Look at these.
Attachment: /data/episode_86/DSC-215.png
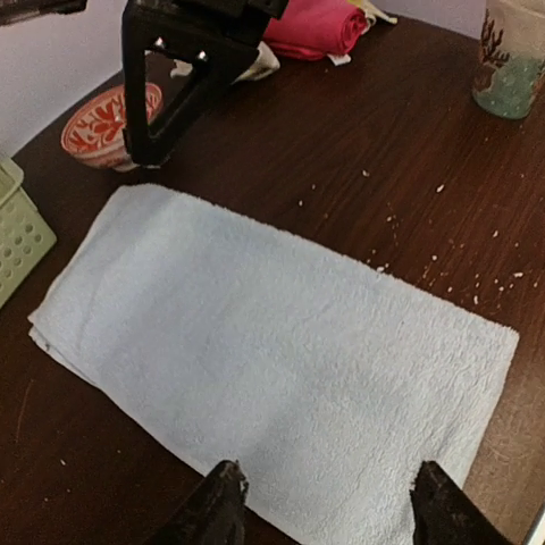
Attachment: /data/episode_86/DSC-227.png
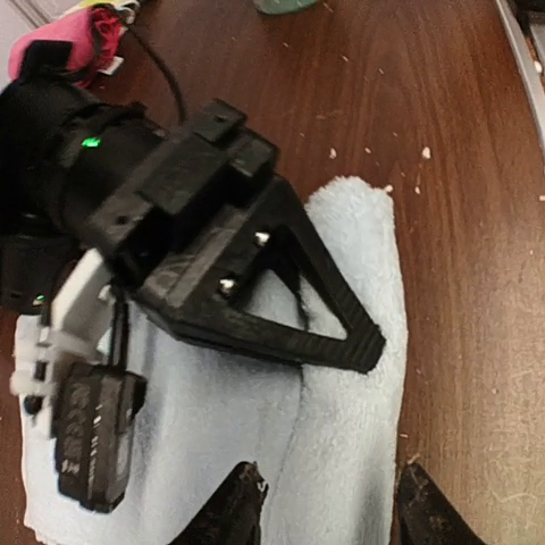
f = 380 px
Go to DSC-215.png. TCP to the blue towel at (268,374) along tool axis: 126 millimetres
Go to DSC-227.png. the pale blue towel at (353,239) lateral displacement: Right 11 millimetres
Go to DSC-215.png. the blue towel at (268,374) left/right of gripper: Left
